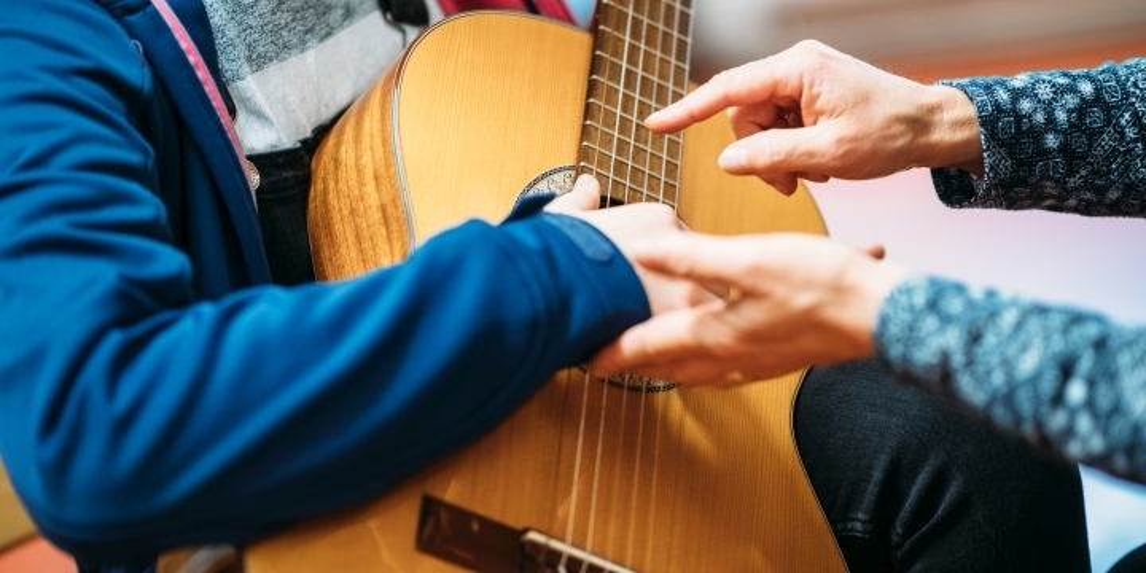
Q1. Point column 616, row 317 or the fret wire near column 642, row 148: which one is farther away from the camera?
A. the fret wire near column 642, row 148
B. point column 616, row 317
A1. A

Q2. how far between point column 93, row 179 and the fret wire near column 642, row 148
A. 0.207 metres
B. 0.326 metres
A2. B

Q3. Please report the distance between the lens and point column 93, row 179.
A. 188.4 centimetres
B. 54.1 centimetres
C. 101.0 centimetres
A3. B

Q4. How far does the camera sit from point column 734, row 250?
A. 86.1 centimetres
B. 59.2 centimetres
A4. B

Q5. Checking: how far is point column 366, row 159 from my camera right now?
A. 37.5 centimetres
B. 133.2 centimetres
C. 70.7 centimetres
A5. C

